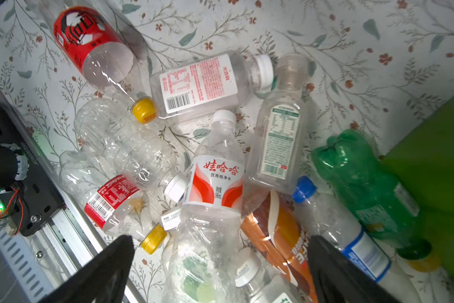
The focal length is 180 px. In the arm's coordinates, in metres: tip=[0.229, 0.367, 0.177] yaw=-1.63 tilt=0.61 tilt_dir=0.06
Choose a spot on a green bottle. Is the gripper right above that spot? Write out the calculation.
Green bottle: at (369, 189)
Going straight down, the gripper lands at: (226, 210)
Gap right in the picture: about 0.150 m
Gap up in the picture: about 0.018 m
Picture right, in the arm's axes = (cos(yaw), sin(yaw)) = (cos(-1.63), sin(-1.63)) = (-0.059, -0.998)
Picture up, in the arm's axes = (-sin(yaw), cos(yaw)) = (0.998, -0.059)
Move = gap right * picture right + gap up * picture up = 0.150 * (-0.059, -0.998) + 0.018 * (0.998, -0.059) = (0.009, -0.151) m
Target = tip + move = (0.229, 0.367) + (0.009, -0.151) = (0.238, 0.216) m
Distance to move = sqrt(0.009^2 + (-0.151)^2) = 0.151 m
Lined up (within 0.02 m)? 0.151 >= 0.02, so no
